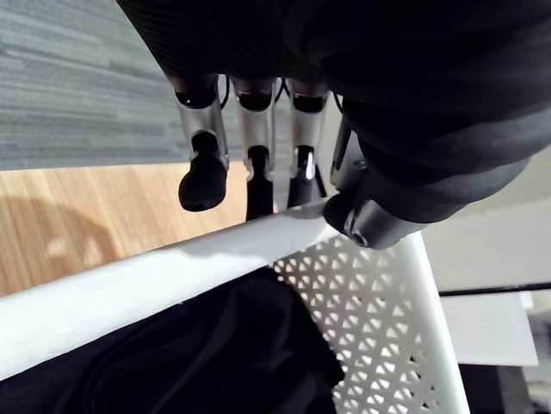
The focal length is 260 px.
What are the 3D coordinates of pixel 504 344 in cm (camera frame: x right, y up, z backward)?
(37.4, -21.7, -42.9)

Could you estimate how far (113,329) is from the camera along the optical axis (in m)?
0.067

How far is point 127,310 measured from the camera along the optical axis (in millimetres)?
66

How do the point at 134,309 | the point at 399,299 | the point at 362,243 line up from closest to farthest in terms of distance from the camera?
1. the point at 134,309
2. the point at 362,243
3. the point at 399,299

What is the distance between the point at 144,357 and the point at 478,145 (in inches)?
5.25

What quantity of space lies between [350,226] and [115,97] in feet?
2.815

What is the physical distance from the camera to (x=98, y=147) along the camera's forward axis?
2.121 feet

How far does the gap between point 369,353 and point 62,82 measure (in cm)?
84.3

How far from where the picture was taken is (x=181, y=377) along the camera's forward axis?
10.7 cm

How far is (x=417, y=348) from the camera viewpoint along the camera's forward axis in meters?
0.125

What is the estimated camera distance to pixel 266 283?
141 millimetres

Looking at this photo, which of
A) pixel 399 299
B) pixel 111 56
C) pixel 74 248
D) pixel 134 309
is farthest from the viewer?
pixel 111 56

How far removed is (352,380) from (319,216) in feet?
0.366

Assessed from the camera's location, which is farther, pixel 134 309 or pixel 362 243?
pixel 362 243

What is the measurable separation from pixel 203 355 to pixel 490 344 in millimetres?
536

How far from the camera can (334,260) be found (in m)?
0.140

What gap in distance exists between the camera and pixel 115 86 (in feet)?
2.361

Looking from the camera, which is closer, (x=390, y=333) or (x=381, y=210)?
(x=381, y=210)

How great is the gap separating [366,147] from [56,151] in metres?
0.740

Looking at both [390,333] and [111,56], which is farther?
[111,56]

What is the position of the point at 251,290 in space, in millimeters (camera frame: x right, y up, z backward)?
(-16, -40, -137)

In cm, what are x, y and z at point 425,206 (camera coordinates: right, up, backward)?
(3.7, 0.2, -6.6)

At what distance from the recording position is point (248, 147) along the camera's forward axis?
0.125 m
